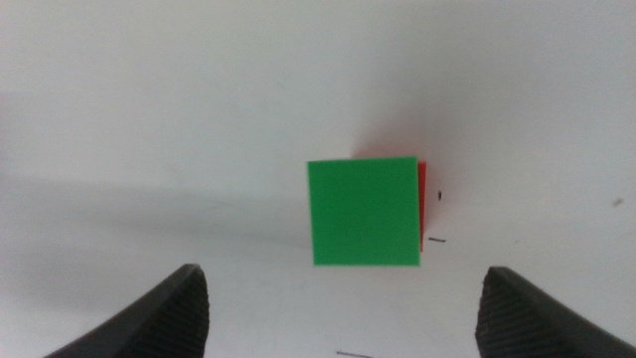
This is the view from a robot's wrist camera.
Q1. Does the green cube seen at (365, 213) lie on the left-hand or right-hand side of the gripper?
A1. right

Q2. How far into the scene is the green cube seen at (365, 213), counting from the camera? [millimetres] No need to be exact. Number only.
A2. 221

